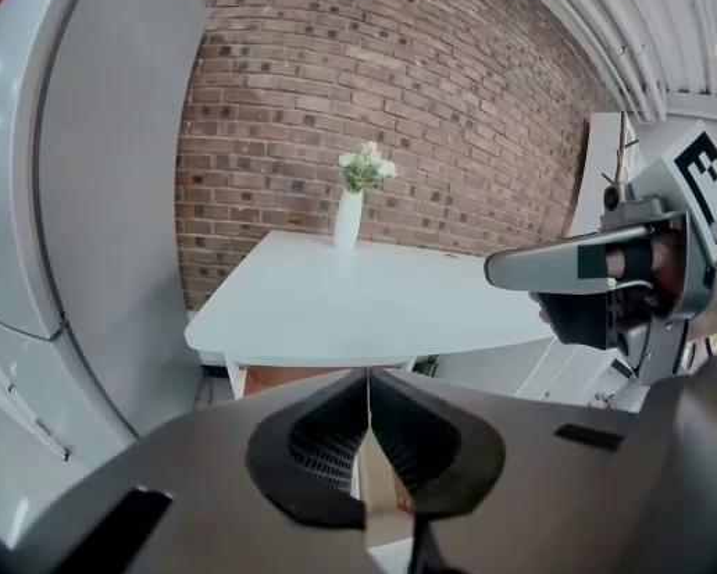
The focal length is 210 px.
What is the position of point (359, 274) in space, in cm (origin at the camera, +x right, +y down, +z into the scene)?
(0.1, -3.0, 49.8)

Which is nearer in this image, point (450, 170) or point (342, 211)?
point (342, 211)

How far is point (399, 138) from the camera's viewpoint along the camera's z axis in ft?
2.185

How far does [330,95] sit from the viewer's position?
551 mm

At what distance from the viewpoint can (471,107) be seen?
0.641m

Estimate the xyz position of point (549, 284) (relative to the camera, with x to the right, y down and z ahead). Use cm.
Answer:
(12.6, 0.1, 10.9)

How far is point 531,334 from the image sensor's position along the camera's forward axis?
1.179 feet

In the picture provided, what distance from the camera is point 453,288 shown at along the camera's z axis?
520 mm

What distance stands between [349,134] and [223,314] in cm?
70.0

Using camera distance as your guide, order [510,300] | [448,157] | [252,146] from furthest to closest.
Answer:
[448,157]
[252,146]
[510,300]

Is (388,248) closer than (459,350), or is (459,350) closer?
(459,350)

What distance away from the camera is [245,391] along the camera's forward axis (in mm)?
327

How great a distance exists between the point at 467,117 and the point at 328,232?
0.781 metres

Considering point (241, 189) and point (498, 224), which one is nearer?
point (241, 189)

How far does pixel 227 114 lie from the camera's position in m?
0.511

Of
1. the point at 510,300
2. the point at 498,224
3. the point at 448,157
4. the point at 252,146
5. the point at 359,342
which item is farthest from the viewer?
the point at 498,224

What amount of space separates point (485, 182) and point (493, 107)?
1.203ft

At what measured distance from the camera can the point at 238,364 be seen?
1.045 ft

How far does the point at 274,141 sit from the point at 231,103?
0.211 meters

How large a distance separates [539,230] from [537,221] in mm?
74

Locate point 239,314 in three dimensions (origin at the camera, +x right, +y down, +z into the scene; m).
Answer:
(-0.171, 0.042, 0.283)

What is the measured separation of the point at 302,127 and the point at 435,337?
0.750m

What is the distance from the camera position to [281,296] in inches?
13.71
